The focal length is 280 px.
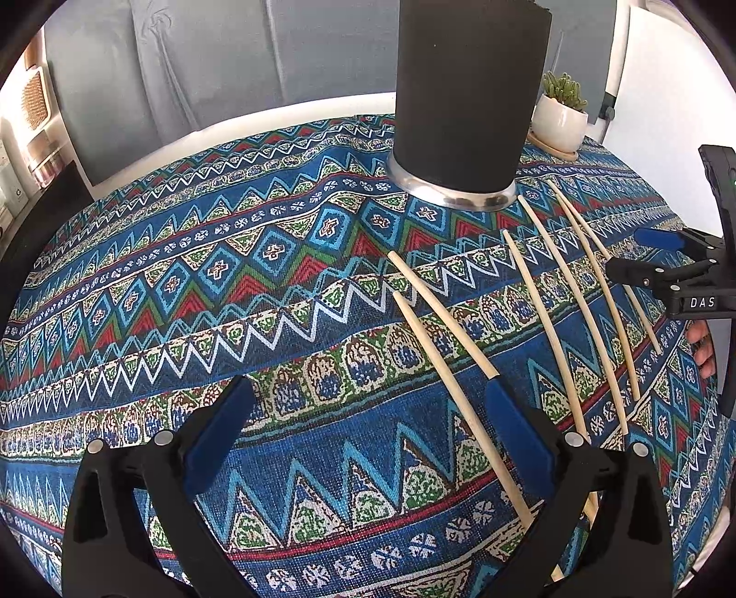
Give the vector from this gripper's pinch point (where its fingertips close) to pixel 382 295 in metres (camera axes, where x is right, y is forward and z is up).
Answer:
(0.008, 0.012, 0.037)

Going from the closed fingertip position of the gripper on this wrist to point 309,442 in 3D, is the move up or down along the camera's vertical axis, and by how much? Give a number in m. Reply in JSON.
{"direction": "down", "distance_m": 0.022}

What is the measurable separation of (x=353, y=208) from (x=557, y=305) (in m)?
0.140

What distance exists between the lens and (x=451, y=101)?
5.40 inches

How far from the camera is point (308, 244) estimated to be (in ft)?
0.549

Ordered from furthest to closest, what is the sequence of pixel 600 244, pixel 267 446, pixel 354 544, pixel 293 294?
pixel 600 244 > pixel 293 294 > pixel 267 446 > pixel 354 544

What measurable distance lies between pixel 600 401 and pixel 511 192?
0.167 m

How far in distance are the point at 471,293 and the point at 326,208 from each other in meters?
0.105

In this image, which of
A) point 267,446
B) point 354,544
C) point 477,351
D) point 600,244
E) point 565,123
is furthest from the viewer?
point 565,123

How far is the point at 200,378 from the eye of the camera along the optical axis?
116 mm

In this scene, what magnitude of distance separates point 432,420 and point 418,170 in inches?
6.56

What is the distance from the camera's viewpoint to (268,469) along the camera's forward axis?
0.094m

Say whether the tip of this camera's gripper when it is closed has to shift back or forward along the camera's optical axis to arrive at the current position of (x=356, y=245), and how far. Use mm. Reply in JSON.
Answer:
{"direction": "forward", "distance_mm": 27}

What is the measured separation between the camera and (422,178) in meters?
0.191

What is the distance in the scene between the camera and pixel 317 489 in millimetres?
90

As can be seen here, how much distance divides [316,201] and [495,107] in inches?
5.42

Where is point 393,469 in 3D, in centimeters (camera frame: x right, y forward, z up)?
(1.0, 9.5, -6.5)

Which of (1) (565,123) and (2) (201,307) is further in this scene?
(1) (565,123)

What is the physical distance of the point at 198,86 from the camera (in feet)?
0.878

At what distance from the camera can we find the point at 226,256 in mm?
163

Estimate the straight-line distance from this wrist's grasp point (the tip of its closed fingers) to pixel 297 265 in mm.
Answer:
73

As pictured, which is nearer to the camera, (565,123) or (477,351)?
(477,351)

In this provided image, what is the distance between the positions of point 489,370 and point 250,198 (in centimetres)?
20.3

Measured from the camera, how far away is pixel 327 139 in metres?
0.240

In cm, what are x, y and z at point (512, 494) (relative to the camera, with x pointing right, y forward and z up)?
(5.9, 8.5, -7.9)

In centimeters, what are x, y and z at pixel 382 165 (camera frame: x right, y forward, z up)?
(1.3, 22.6, 11.7)
